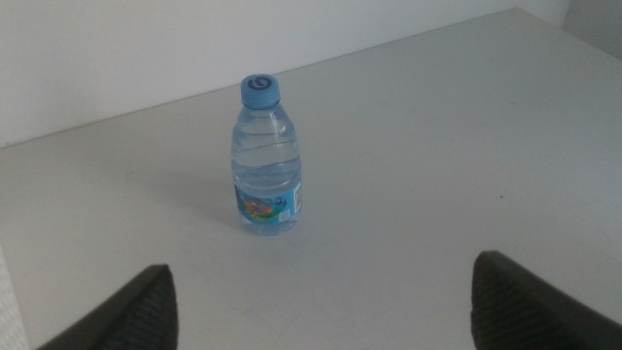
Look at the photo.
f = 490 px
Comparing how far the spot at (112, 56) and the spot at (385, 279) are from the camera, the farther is the spot at (112, 56).
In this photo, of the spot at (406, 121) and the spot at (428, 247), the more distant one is the spot at (406, 121).
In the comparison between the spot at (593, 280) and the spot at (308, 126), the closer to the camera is the spot at (593, 280).
